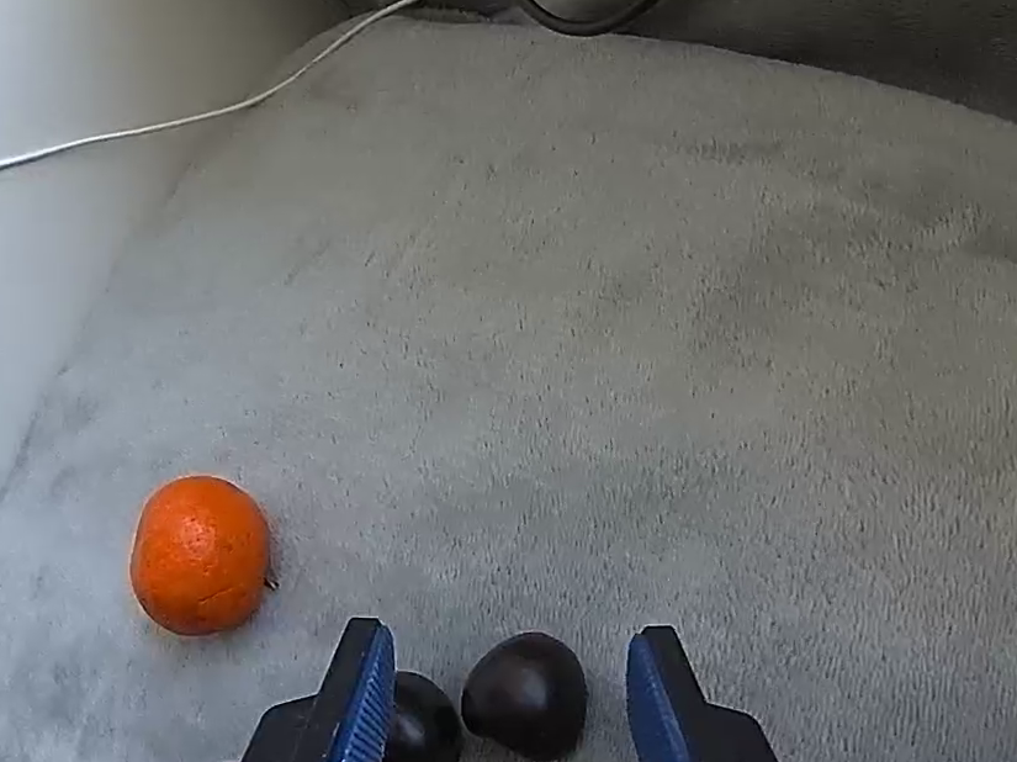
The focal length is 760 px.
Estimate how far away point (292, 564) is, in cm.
18.6
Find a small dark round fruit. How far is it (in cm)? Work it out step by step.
Location: (528, 688)
Edges: (475, 668), (584, 717)
Span in the image = √((584 − 475)² + (717 − 668)²) = 120 px
Actual span ≈ 2.2 cm
Distance = focal length × actual span / span in the image = 760 × 2.2 / 120 = 13.9 cm
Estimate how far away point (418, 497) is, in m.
0.17
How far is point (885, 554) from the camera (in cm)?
12.0
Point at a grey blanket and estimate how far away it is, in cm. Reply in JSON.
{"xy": [992, 460], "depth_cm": 11.5}
